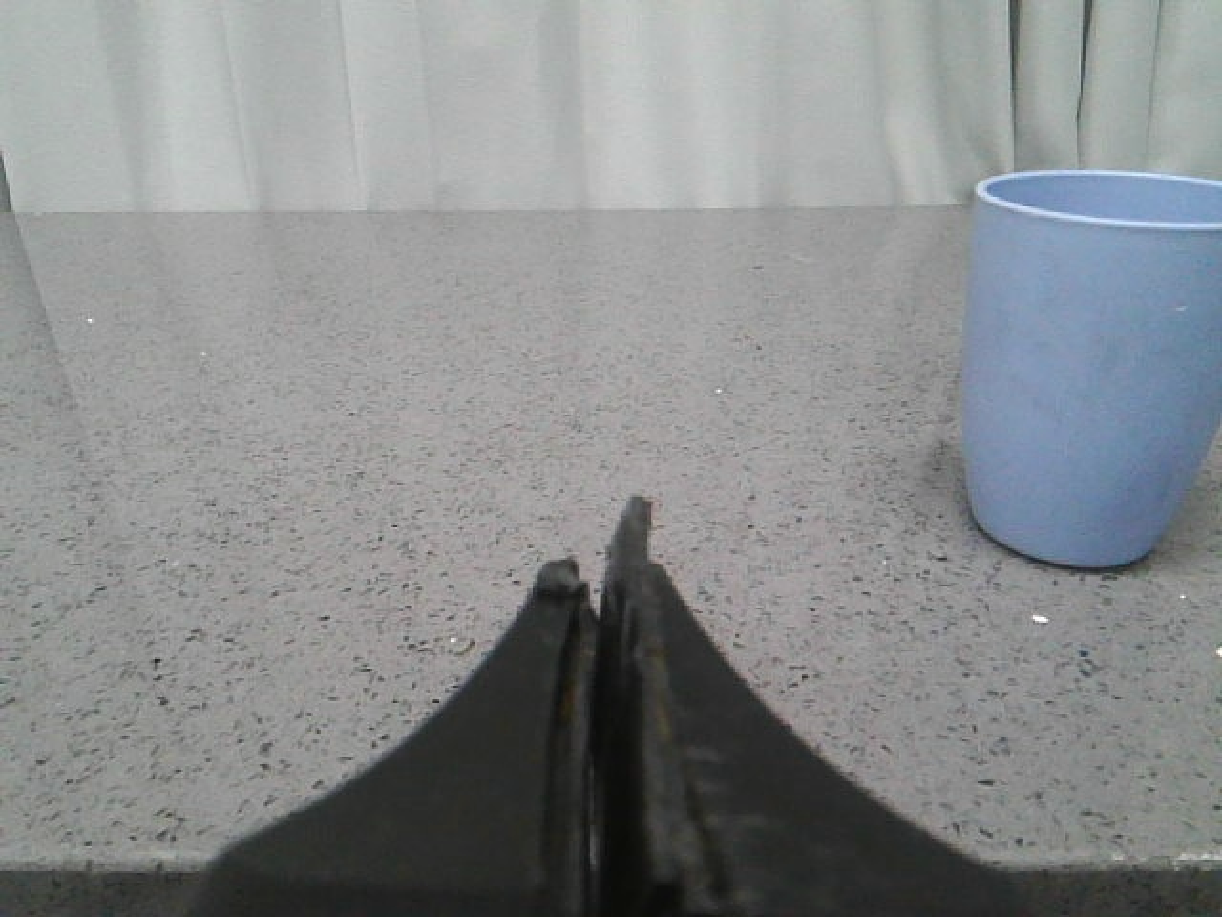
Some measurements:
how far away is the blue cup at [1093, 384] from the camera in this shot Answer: I'd say 250 mm.
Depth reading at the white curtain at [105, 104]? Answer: 738 mm or so.
